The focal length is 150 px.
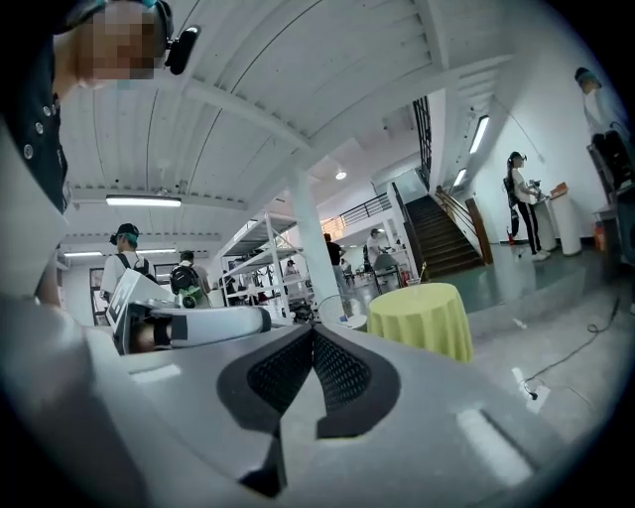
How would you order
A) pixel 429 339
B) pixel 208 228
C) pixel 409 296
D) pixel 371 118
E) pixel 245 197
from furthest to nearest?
pixel 208 228 → pixel 245 197 → pixel 371 118 → pixel 409 296 → pixel 429 339

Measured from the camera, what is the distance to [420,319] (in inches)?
24.41

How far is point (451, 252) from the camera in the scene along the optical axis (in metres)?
2.70

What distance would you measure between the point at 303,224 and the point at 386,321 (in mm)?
1509

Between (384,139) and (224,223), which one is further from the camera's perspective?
(384,139)

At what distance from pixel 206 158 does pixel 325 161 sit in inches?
249.79

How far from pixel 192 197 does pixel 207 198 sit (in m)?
0.28

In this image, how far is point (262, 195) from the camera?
99.98 inches

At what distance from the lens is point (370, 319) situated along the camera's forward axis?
90.4 cm

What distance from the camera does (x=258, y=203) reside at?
2709 millimetres

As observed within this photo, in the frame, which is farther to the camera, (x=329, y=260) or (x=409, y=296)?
(x=329, y=260)

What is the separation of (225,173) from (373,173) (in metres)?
6.95

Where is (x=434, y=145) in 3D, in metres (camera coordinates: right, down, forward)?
(2.492, -2.232, 2.313)

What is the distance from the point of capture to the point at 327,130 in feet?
5.46

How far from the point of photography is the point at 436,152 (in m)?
2.44

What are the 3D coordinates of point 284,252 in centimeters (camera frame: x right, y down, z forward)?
(-44.2, 3.1, 201.1)

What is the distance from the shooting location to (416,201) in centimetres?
556.5

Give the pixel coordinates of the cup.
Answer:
[414,281]
